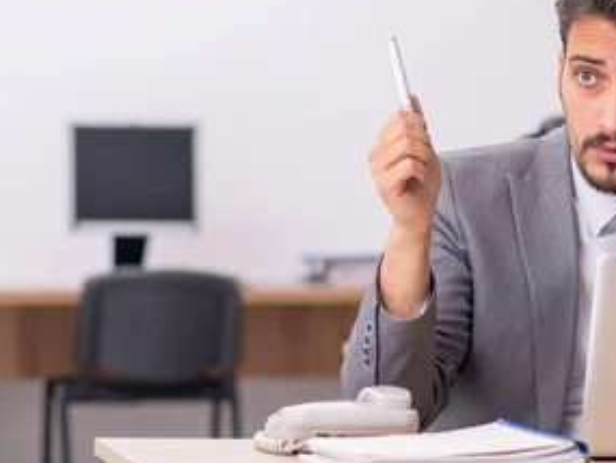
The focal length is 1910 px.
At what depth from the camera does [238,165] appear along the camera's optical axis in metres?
6.69

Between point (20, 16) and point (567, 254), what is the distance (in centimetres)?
451

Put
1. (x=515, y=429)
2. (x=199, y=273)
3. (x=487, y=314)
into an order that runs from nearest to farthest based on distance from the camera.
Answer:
(x=515, y=429) < (x=487, y=314) < (x=199, y=273)

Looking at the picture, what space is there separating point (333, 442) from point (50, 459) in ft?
15.1

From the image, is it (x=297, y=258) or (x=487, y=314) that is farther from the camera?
(x=297, y=258)

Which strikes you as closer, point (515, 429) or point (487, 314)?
point (515, 429)

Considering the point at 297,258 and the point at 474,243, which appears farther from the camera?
the point at 297,258

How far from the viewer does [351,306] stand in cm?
603

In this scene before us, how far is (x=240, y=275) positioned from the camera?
261 inches

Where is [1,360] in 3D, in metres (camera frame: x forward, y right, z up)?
(6.17, -0.98, -0.41)

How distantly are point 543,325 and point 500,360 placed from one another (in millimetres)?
68

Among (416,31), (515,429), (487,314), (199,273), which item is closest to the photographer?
(515,429)

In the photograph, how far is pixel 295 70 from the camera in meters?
6.73

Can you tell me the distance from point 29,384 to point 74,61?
3.65 feet

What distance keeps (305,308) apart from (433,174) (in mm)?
4208

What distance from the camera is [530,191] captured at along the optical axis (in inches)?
95.3

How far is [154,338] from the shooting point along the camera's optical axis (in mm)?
5760

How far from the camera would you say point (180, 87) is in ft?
21.9

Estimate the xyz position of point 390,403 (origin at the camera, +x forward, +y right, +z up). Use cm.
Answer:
(198, 9, -18)

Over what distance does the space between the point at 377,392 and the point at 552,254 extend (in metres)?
0.47

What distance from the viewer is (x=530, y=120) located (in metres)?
6.83

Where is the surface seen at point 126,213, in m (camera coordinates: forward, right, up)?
(6.39, -0.60, 0.06)

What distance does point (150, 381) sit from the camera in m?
5.82
